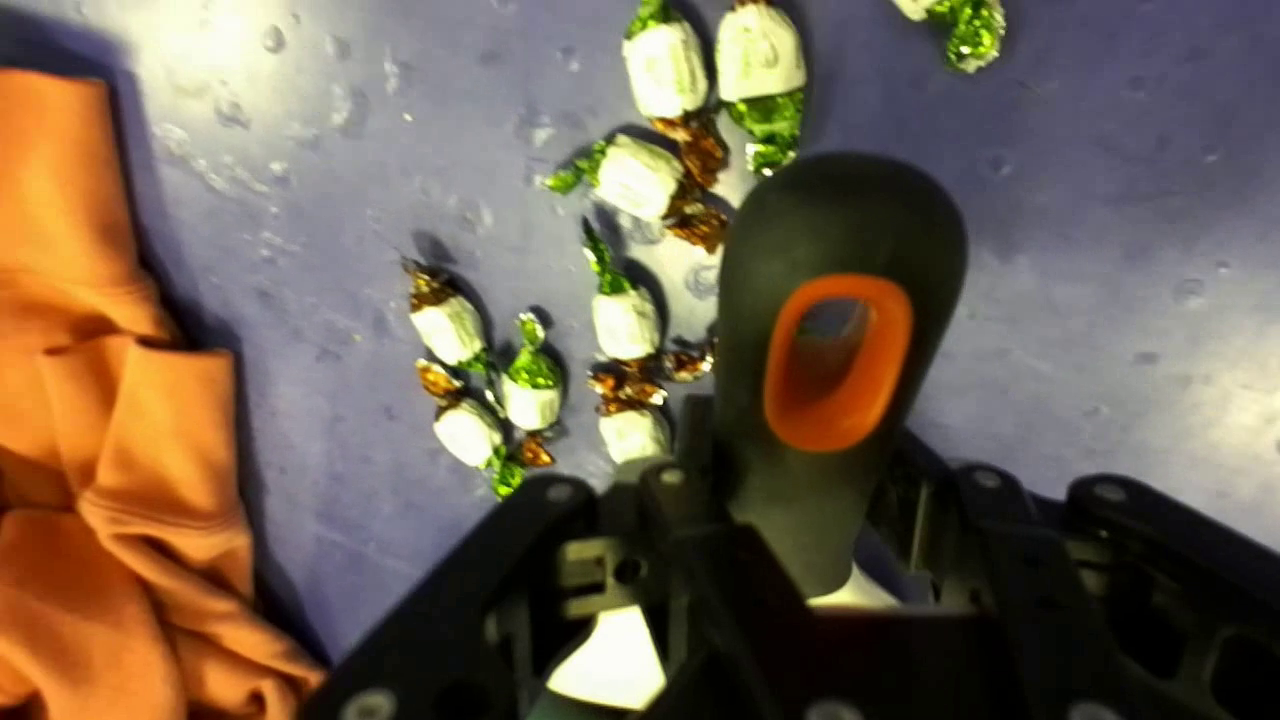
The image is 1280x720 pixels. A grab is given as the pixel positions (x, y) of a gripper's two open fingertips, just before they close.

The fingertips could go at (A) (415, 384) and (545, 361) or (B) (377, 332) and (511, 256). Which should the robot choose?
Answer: B

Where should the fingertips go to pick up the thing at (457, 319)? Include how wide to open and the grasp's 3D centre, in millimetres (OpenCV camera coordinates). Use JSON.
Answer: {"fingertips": [[411, 332], [502, 305]], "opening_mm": 40, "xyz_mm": [-68, -15, 260]}

